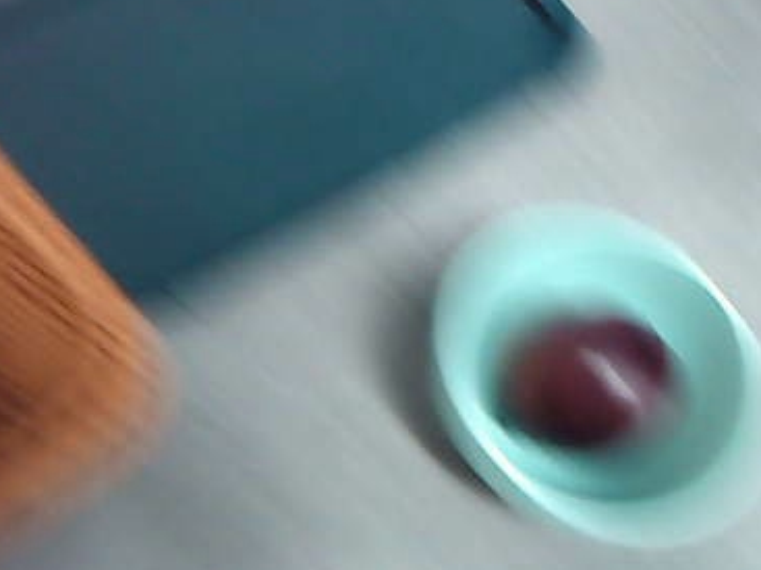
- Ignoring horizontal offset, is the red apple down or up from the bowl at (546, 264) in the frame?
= down
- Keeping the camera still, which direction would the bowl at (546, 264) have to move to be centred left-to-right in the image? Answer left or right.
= left
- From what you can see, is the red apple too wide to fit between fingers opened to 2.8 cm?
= Yes
